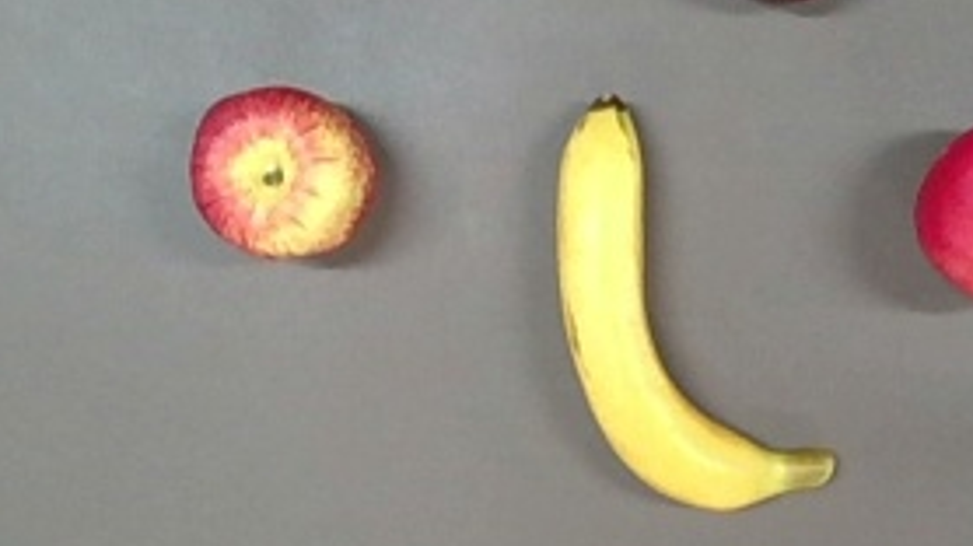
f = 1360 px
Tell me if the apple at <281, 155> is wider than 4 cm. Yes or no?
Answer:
Yes.
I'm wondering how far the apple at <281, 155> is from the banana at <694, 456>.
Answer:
21.1 cm.
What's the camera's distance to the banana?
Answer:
58.2 cm.
